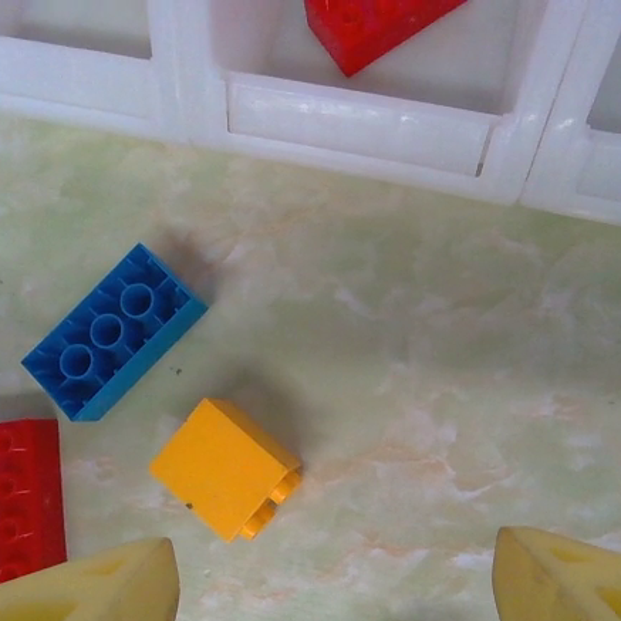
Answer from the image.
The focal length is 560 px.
Operator: From the camera's angle, does the red brick seen at 7,500 head right if it's pushed at the yellow brick seen at 225,466?
Robot: yes
Operator: If the left and right halves of the photo were swapped, would the blue brick seen at 114,351 end up in the left half?
Robot: no
Operator: If the robot exchanged the positions of the red brick seen at 7,500 and the blue brick seen at 114,351, would the blue brick seen at 114,351 appear on the left or right of the red brick seen at 7,500?
Robot: left
